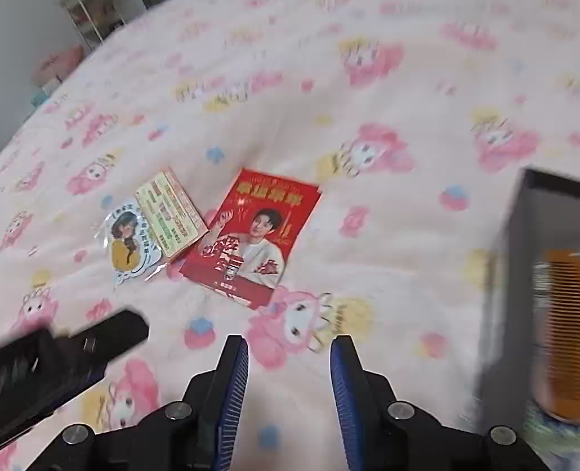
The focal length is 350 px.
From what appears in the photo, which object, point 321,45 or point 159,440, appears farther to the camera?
point 321,45

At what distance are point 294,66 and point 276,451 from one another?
1.396ft

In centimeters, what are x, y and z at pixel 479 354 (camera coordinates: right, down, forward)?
(13.9, 8.6, 21.7)

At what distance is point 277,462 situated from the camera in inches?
7.37

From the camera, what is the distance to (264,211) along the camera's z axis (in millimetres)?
345

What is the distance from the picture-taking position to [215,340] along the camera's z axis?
0.268m

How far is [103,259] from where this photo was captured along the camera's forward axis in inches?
13.67

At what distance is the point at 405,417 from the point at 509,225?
201 millimetres

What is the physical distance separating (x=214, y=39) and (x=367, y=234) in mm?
576

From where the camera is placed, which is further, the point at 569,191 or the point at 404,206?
the point at 404,206

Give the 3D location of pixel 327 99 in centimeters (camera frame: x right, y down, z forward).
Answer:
(4.5, -16.6, 39.8)

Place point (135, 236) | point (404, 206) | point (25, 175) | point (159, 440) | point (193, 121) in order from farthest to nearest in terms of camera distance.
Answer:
1. point (25, 175)
2. point (193, 121)
3. point (135, 236)
4. point (404, 206)
5. point (159, 440)

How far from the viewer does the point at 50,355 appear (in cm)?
8.1

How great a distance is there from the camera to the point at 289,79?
40.4 cm

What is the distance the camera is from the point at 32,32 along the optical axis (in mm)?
1454

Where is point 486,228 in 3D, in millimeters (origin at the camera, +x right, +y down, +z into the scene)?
(174, -8, 272)

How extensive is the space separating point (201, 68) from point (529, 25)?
23.61 inches

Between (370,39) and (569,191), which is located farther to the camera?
(370,39)

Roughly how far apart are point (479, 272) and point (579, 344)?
0.110 m

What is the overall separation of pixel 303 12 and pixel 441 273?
23.68 inches

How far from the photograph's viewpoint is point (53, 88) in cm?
155.3

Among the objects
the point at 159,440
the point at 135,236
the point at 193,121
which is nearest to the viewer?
the point at 159,440

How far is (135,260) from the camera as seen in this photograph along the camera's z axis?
1.123 ft
